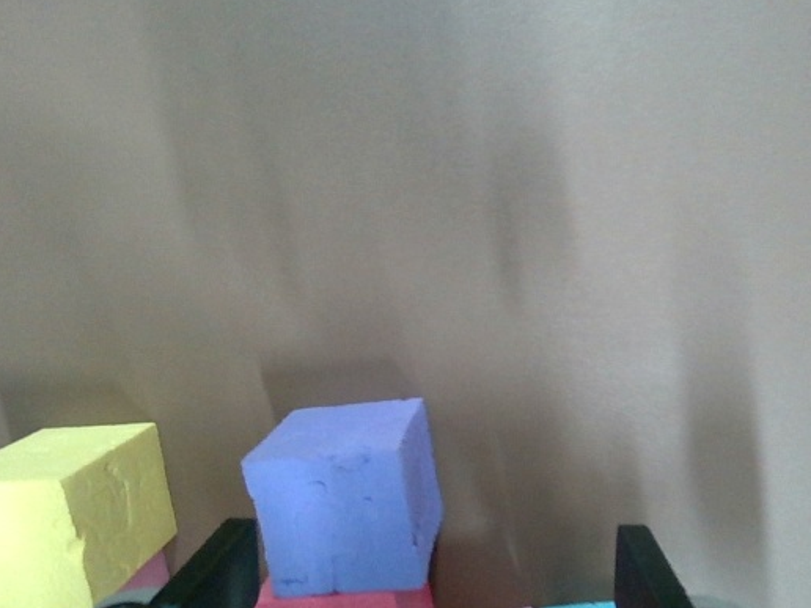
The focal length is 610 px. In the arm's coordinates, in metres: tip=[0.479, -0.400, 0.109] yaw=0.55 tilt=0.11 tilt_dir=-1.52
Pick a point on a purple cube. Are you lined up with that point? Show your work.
Purple cube: pixel (346, 497)
Where the gripper would land: (467, 413)
Gap right in the picture ≈ -0.042 m
Gap up in the picture ≈ -0.013 m
Picture right, in the arm's axes = (cos(yaw), sin(yaw)) = (cos(0.55), sin(0.55)) = (0.853, 0.523)
Picture up, in the arm's axes = (-sin(yaw), cos(yaw)) = (-0.523, 0.853)
Move = gap right × picture right + gap up × picture up = -0.042 × (0.853, 0.523) + (-0.013) × (-0.523, 0.853) = (-0.029, -0.033) m
New position = tip + move = (0.479, -0.400) + (-0.029, -0.033) = (0.450, -0.433) m
Length of the move = √((-0.029)² + (-0.033)²) = 0.044 m
Lined up (within 0.02 m)? 0.044 ≥ 0.02, so no
